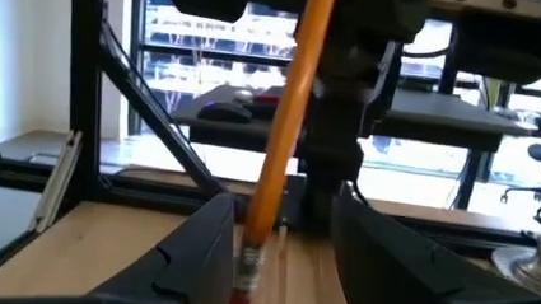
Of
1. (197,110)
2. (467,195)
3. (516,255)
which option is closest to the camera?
(516,255)

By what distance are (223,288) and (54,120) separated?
3820 mm

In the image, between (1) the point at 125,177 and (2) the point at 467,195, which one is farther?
(2) the point at 467,195

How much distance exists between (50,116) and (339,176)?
3.452 metres

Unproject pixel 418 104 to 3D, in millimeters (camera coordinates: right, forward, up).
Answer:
(360, 1026, 116)

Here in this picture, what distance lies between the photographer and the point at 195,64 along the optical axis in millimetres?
3491

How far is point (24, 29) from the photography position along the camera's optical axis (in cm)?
316.4

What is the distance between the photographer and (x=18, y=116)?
10.592 feet

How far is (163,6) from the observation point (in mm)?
3394

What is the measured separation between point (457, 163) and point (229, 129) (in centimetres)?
315.7

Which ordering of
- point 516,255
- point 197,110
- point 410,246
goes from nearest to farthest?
1. point 410,246
2. point 516,255
3. point 197,110

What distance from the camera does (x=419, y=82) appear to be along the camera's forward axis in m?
1.388

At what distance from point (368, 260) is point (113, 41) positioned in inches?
22.49

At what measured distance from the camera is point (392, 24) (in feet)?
0.621

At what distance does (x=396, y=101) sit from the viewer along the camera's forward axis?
3.356 feet

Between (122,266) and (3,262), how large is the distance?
128 mm

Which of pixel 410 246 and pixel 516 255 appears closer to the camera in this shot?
pixel 410 246

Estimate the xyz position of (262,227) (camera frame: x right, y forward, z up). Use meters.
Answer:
(-0.002, 0.103, -0.019)

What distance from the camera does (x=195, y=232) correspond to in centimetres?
8.0

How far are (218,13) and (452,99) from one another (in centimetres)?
111.0

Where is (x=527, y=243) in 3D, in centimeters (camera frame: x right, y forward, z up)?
(38.6, 64.1, -13.8)

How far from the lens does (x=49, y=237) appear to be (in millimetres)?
500
